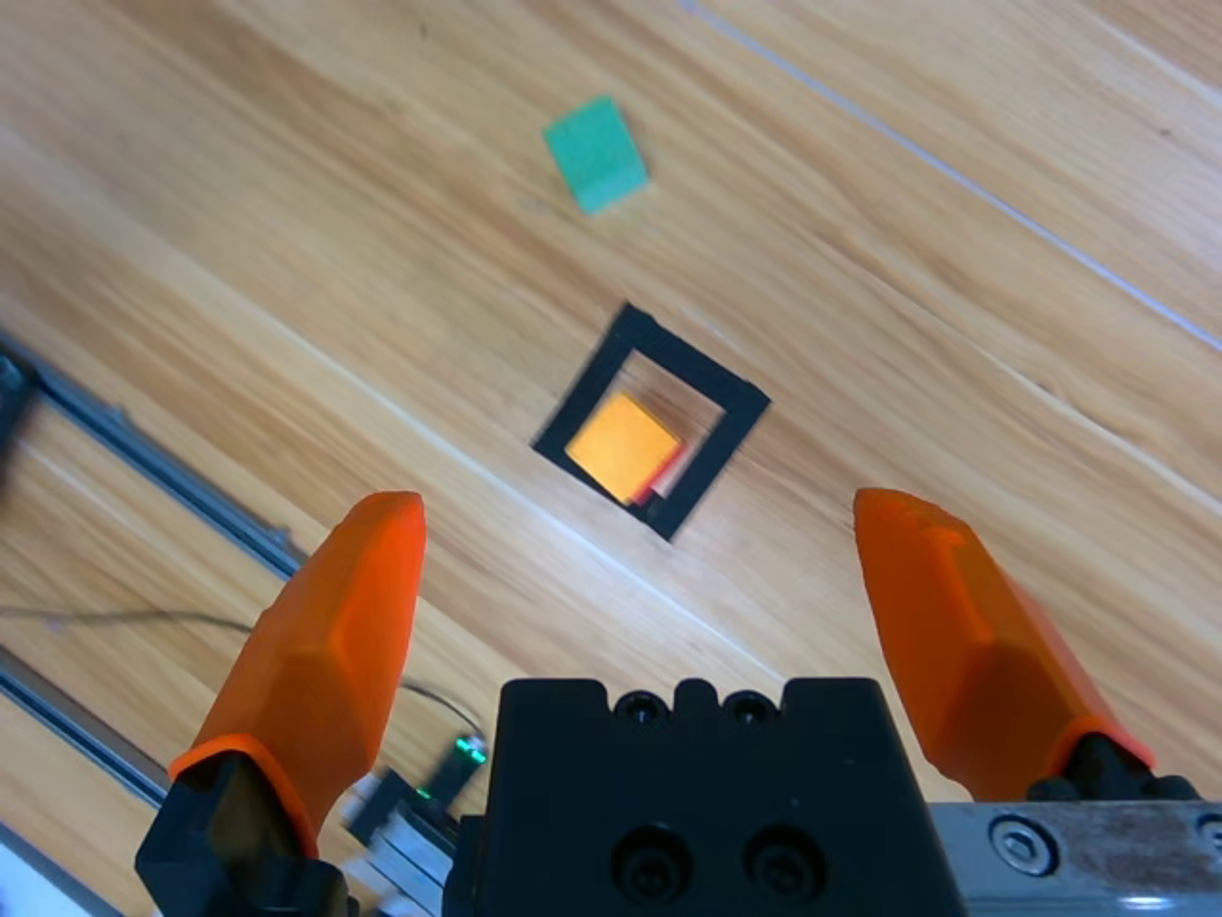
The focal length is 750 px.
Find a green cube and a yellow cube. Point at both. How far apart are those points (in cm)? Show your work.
Green cube: pixel (592, 144), depth ≈ 38.7 cm
Yellow cube: pixel (625, 449), depth ≈ 36.2 cm
Difference across the image ≈ 16.0 cm
Depth difference = 38.7 − 36.2 = 2.5 cm
Distance = √(difference across the image² + depth difference²) = √(16.0² + 2.5²) = 16.2 cm
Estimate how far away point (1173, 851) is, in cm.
7.3
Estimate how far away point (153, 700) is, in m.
0.502
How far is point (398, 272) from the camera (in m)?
0.449
